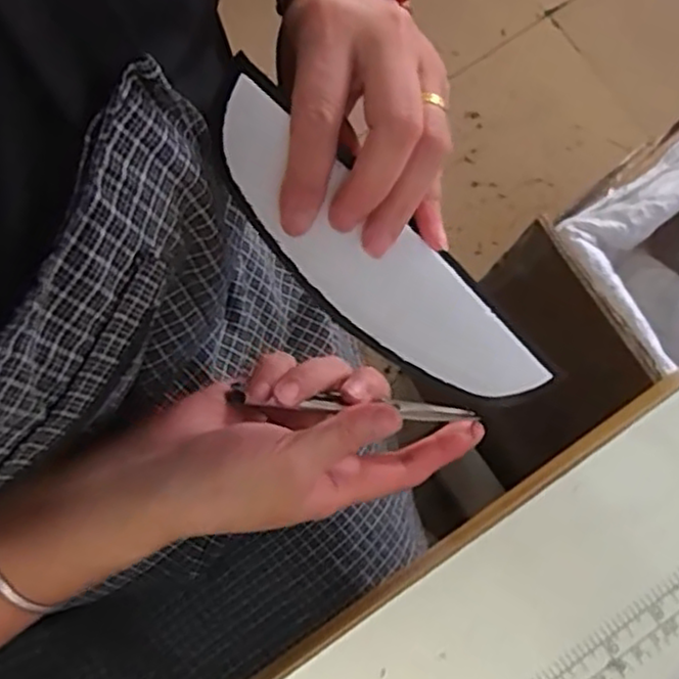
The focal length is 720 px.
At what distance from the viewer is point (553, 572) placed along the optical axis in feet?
1.060

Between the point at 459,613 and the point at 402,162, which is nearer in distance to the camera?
the point at 402,162

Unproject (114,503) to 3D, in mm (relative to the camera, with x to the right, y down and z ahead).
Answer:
(-97, 71, 311)

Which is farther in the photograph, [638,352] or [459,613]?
[638,352]

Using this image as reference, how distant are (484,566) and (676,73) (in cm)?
115.9

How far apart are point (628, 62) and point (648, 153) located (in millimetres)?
536

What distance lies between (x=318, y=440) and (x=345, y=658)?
9.5cm

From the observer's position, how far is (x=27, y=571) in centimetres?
31.3

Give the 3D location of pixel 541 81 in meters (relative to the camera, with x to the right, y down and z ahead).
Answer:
(0.343, -0.438, 1.226)

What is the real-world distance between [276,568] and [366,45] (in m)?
0.350

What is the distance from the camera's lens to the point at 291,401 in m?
0.335

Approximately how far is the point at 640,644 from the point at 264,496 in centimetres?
17.7

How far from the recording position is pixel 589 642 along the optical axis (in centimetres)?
31.6

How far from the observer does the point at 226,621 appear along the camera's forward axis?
511mm

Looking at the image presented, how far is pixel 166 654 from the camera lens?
0.510 m

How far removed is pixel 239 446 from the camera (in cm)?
31.1

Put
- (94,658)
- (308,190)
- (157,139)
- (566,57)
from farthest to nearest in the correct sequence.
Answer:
(566,57)
(94,658)
(308,190)
(157,139)

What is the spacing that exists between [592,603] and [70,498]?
0.235 m

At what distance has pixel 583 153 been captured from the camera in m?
1.192

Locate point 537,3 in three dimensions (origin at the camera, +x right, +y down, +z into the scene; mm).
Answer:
(343, -582, 1251)

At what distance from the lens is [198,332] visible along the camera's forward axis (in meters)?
0.345

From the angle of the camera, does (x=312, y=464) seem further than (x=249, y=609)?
No

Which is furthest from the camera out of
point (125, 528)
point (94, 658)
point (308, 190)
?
point (94, 658)
